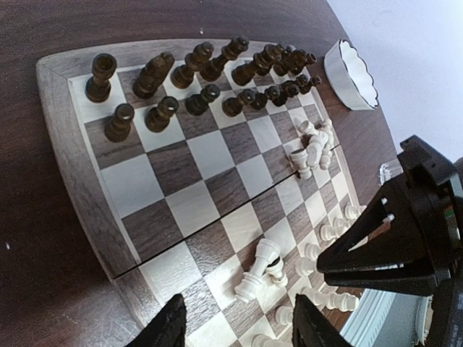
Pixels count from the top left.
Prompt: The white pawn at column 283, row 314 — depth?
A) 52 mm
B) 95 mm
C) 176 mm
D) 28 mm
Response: C

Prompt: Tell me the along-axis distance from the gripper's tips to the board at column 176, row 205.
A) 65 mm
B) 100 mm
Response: A

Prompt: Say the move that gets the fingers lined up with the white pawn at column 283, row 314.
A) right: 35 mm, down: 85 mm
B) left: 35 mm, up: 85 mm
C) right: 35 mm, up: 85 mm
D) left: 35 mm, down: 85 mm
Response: A

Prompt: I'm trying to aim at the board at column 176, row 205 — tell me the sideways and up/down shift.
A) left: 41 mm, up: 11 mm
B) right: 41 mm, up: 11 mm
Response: A

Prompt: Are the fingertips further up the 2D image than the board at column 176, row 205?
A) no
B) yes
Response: A

